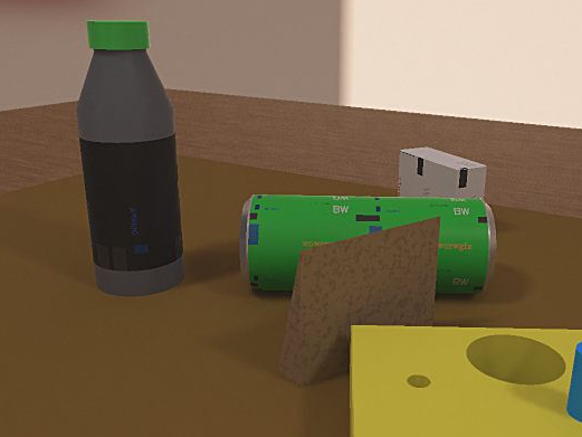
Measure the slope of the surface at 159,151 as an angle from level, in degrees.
~90 deg.
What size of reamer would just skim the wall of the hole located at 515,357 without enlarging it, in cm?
~3.7 centimetres.
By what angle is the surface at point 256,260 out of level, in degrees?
~89 deg.
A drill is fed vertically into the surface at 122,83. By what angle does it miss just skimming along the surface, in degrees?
~22 deg.
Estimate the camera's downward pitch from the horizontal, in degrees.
~18 deg.
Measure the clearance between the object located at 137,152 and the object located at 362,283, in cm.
~10.6 centimetres.
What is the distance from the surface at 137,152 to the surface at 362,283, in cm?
~13.8 centimetres.
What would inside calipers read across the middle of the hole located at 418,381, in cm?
~0.8 centimetres.
